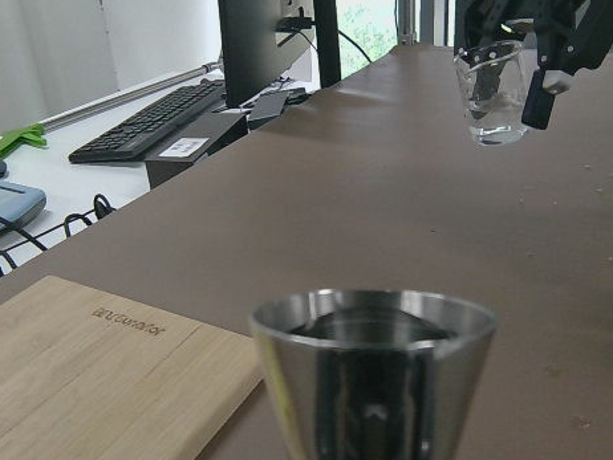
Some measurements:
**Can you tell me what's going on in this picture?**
A shiny metal cup stands close to the camera by a brown tabletop with a wooden board, while a black robotic gripper holds a clear glass in the background near a desk with computer gear.

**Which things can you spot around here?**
Metal cup, wooden board, clear glass, black gripper, keyboard, monitor, cables

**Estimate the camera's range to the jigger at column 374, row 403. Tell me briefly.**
Maybe 12.2 cm.

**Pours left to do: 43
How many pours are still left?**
There are 43 pours left to do.

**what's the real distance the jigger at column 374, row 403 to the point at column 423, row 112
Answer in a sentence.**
It comes to 84.8 cm.

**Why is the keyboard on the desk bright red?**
It isn't red; it's black.

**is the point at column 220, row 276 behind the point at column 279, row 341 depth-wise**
Yes.

